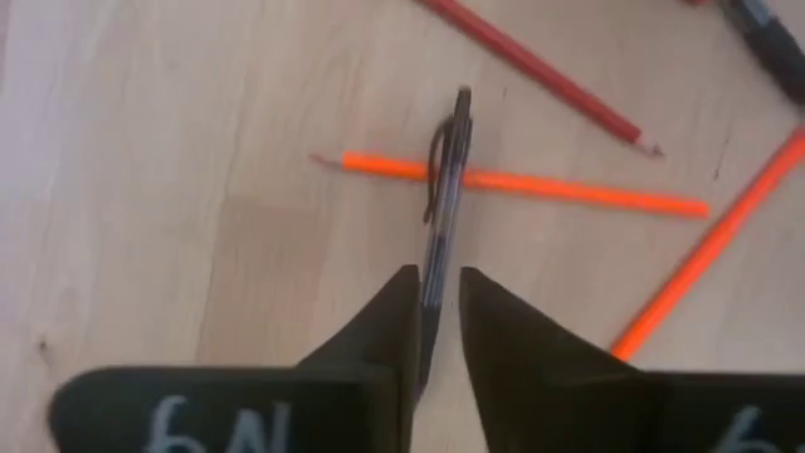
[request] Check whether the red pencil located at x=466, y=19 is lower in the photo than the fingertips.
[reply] No.
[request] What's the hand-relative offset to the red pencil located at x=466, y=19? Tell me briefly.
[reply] 0.014 meters right, 0.075 meters up and 0.087 meters forward in the gripper frame.
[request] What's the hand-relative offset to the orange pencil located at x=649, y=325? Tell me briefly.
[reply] 0.102 meters right, 0.052 meters down and 0.062 meters forward in the gripper frame.
